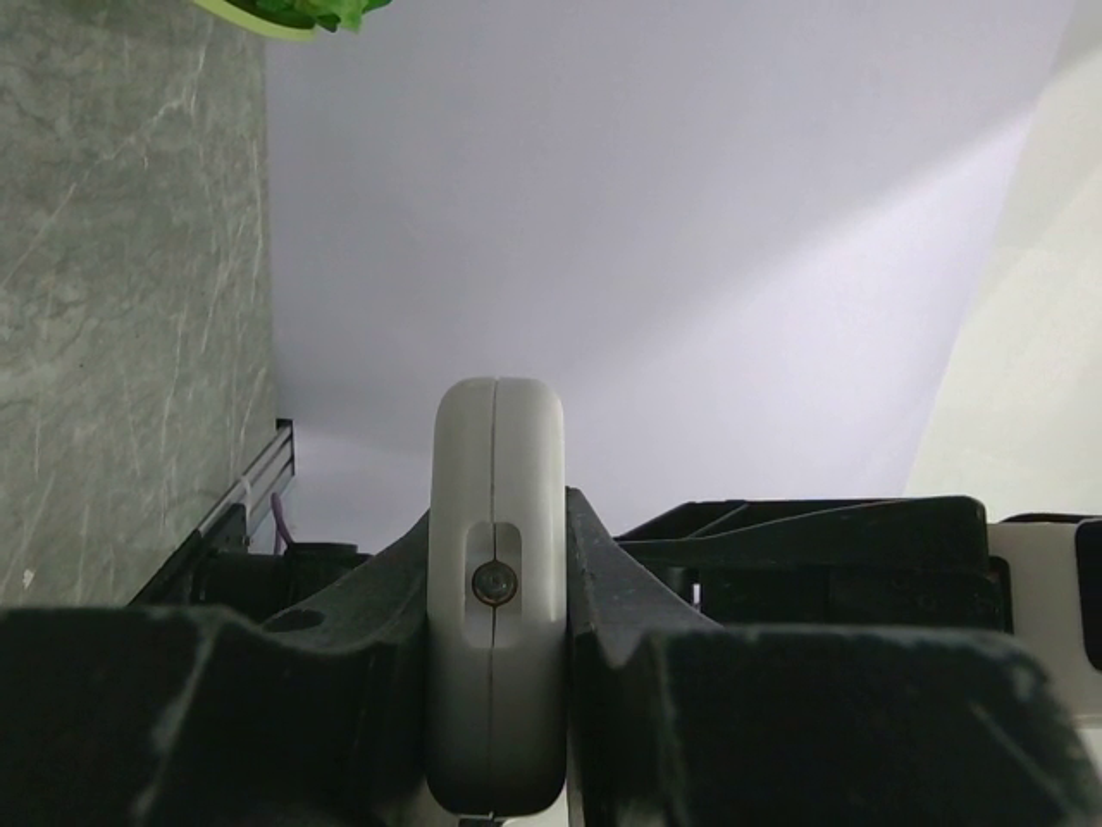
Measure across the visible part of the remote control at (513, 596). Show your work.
Physical size ≈ 1.8 cm
Endpoints: (427, 596), (565, 597)
Size in pixels = √((565 - 427)² + (597 - 596)²) = 138 px
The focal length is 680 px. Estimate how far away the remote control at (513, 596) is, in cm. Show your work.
Distance = focal length × physical size / size in pixels = 680 × 1.8 / 138 = 8.9 cm
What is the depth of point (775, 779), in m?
0.030
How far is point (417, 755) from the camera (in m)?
0.081
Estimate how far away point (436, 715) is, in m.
0.083
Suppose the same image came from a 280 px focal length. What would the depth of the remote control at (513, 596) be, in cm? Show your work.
Distance = focal length × physical size / size in pixels = 280 × 1.8 / 138 = 3.7 cm
